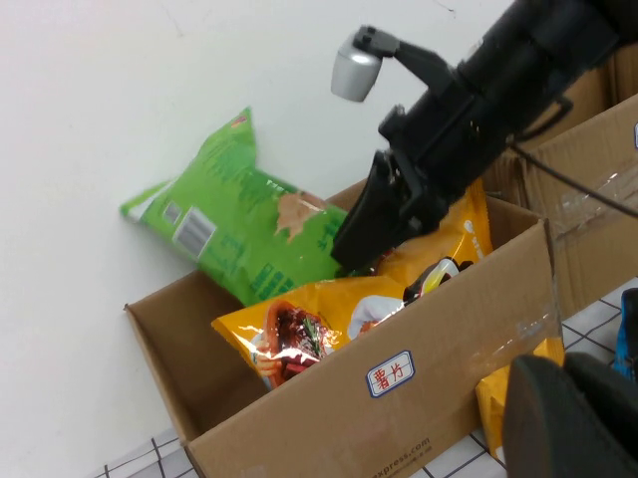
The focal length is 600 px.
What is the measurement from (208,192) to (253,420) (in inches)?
8.10

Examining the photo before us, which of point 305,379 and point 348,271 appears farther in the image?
point 348,271

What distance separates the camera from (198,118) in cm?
53.9

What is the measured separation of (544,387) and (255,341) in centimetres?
34.7

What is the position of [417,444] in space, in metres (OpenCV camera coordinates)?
(0.080, 0.156, 0.476)

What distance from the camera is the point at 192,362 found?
598 mm

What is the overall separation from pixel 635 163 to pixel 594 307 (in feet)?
0.47

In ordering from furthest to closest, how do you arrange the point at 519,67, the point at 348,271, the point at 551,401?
the point at 348,271 → the point at 519,67 → the point at 551,401

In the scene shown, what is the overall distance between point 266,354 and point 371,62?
8.42 inches

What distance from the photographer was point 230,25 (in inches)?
20.73

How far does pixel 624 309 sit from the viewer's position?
1.684 feet

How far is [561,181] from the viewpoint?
50.6cm

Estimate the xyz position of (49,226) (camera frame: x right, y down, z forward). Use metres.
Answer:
(-0.225, -0.017, 0.512)

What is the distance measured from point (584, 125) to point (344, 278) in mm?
237

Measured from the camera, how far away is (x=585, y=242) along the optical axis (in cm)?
54.9

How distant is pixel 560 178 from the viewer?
49.7cm

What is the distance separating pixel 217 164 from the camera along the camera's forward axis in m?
0.52

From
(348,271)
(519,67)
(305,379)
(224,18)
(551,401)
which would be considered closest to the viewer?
(551,401)

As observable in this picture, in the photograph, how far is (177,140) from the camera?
0.54m

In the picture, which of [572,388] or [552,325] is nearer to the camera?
[572,388]

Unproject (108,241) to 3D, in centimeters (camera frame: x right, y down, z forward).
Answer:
(-18.4, -0.5, 53.8)

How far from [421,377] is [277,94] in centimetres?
29.1

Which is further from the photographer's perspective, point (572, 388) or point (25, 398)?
point (25, 398)
